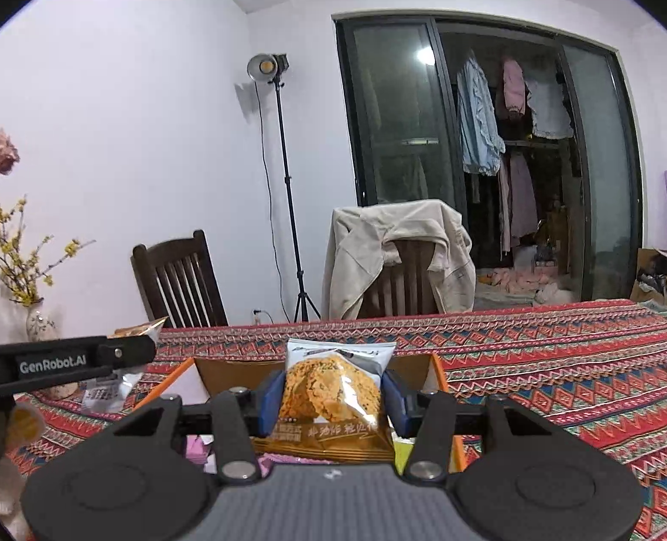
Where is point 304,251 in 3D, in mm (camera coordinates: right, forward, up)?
(-171, 1873, 110)

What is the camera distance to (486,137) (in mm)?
2143

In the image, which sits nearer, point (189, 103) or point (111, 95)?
point (111, 95)

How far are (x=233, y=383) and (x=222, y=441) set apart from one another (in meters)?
0.372

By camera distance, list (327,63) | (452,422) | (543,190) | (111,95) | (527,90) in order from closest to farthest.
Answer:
(452,422) → (111,95) → (327,63) → (527,90) → (543,190)

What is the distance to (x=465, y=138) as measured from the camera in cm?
226.7

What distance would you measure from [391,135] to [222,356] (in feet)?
5.873

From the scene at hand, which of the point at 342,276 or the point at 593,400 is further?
the point at 342,276

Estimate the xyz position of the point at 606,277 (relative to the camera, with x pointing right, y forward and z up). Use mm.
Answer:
(2232, 1881, 12)

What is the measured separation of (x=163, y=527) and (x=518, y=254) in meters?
3.822

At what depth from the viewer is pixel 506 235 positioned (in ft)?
9.197

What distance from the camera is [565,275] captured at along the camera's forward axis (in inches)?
118.89

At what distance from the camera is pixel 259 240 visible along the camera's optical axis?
169.3 cm

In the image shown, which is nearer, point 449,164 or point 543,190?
point 449,164

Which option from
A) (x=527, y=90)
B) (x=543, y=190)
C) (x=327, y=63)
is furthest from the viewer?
(x=543, y=190)

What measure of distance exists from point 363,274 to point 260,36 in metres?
1.723

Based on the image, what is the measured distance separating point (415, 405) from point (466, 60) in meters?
2.853

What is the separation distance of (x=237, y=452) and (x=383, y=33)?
7.743ft

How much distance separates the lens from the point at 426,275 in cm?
115.7

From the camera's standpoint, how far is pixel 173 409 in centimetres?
7.4

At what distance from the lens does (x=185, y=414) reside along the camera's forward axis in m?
0.080

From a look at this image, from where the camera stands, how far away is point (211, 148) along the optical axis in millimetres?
1309

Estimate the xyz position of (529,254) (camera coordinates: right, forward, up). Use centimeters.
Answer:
(226.7, 318.6, 23.8)
